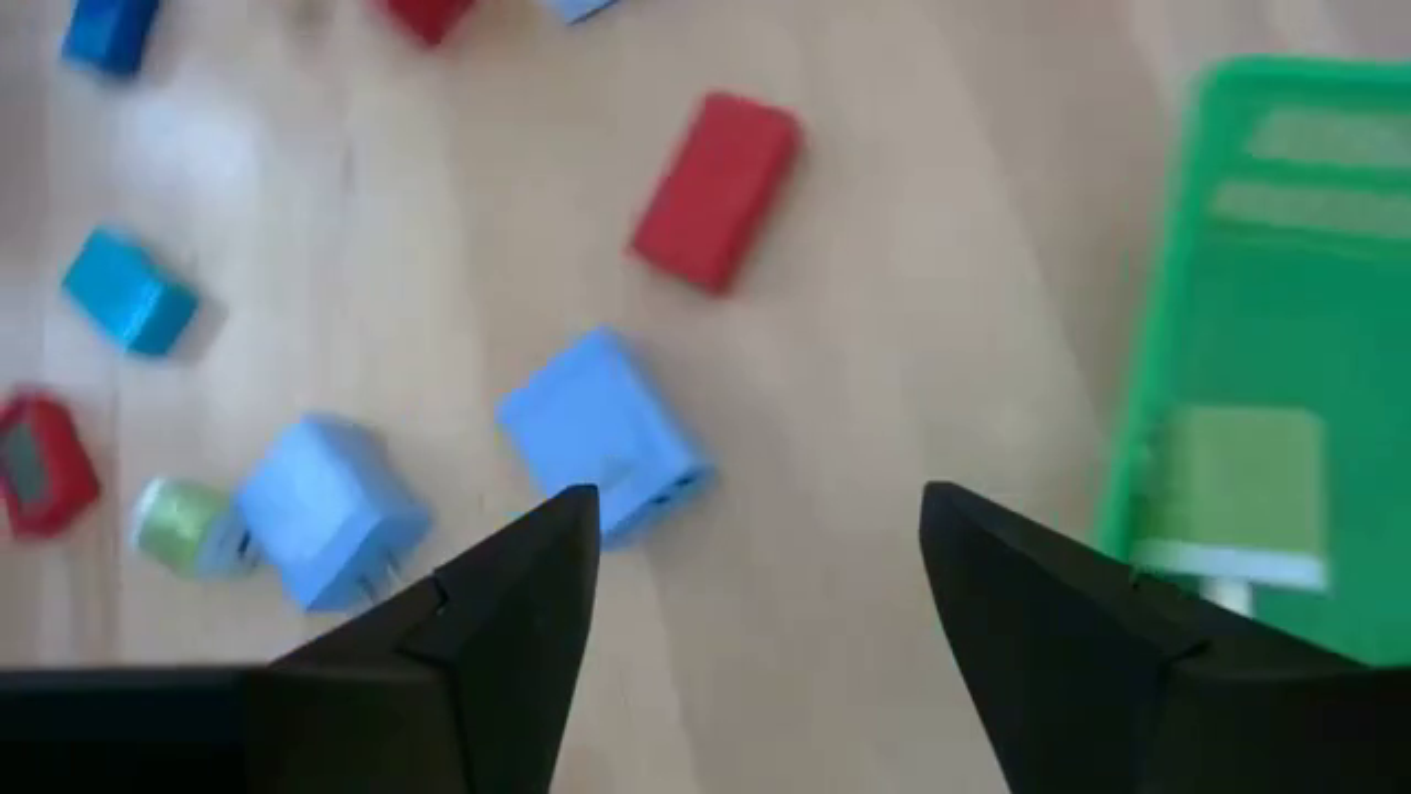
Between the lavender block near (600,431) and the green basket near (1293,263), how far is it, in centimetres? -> Close to 20.0 cm.
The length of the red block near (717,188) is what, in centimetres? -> It measures roughly 6.5 cm.
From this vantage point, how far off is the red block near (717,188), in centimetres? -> 23.4 cm.
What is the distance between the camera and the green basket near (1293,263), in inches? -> Somewhere near 7.6 in.
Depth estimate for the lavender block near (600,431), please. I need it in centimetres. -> Estimated at 21.9 cm.
